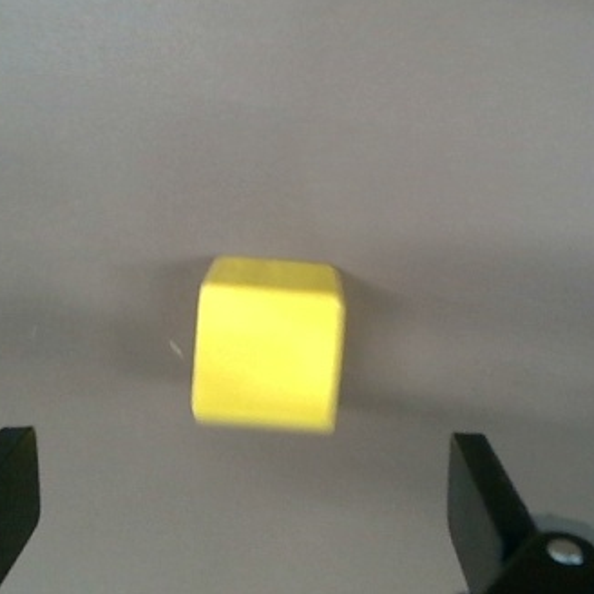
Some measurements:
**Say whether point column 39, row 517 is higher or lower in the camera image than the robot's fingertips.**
Point column 39, row 517 is lower in the camera image.

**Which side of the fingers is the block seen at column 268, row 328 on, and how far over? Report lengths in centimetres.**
For the fingers to line up with the block seen at column 268, row 328, the hand should shift 0.2 cm right.

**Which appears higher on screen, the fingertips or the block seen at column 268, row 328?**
The block seen at column 268, row 328 is higher in the image.

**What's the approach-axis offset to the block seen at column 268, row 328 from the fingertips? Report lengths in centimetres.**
The axial distance from the jaws to the block seen at column 268, row 328 is 7.8 cm.

